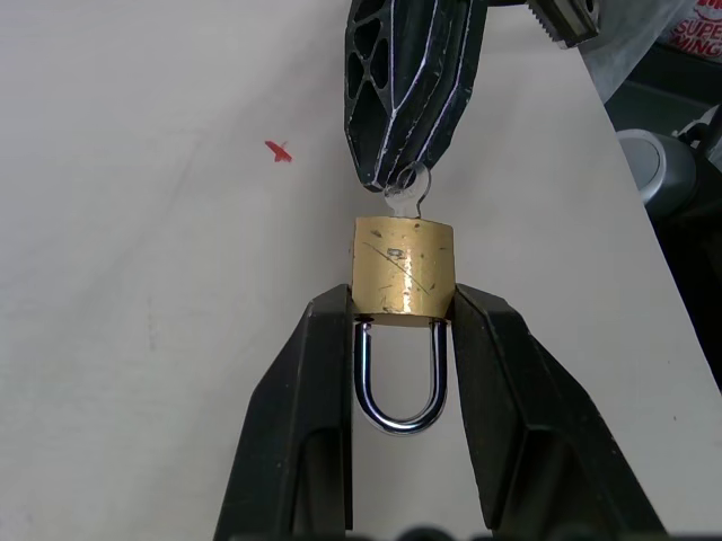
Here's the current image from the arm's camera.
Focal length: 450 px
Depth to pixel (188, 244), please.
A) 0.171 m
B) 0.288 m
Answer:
A
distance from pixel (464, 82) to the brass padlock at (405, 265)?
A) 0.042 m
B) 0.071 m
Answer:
A
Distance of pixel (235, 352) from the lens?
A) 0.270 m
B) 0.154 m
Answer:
B
